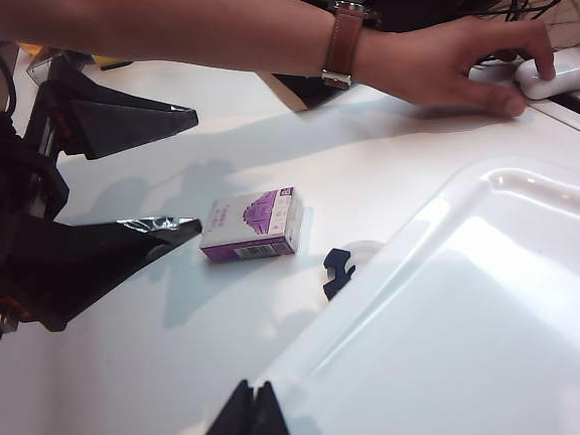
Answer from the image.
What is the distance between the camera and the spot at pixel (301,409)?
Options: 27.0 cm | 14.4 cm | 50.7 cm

27.0 cm

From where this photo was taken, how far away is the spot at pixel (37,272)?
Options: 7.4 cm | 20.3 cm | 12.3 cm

20.3 cm

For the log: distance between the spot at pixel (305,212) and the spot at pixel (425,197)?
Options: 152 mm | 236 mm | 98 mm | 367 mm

98 mm

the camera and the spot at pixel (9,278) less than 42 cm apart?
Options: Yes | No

Yes

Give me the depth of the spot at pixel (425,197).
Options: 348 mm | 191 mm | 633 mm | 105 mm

348 mm

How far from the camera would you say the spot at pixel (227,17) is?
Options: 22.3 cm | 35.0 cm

35.0 cm

